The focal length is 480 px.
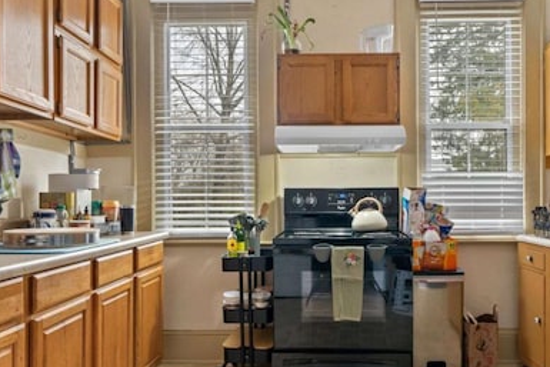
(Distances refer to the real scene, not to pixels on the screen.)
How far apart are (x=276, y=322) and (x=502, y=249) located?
168cm

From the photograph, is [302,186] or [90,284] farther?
[302,186]

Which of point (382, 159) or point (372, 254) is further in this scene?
point (382, 159)

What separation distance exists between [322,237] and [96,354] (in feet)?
4.16

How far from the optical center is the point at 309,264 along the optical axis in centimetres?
256

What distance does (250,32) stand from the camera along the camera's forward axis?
3.44 metres

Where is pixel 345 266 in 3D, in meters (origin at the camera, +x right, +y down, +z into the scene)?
(0.38, 0.45, 2.51)

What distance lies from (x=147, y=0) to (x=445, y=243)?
8.53 ft

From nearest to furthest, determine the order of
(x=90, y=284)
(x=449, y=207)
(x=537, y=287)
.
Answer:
(x=90, y=284) → (x=537, y=287) → (x=449, y=207)

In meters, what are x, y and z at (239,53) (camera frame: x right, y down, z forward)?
(-0.23, -0.89, 3.44)

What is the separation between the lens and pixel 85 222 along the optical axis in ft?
8.74

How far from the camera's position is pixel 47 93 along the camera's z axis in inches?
94.3

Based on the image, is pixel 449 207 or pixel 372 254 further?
pixel 449 207

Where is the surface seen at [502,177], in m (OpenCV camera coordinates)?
(1.58, -0.04, 3.22)

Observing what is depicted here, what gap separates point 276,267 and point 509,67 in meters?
2.16

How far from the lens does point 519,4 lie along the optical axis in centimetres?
328

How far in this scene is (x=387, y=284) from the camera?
8.24ft

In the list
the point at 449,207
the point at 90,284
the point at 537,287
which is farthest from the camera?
the point at 449,207

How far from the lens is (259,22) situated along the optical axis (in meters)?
3.42

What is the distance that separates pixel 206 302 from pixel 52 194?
1.22 meters

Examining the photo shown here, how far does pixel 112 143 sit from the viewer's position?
136 inches

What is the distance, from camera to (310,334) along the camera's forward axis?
255cm

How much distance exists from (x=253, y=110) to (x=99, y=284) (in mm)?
1662
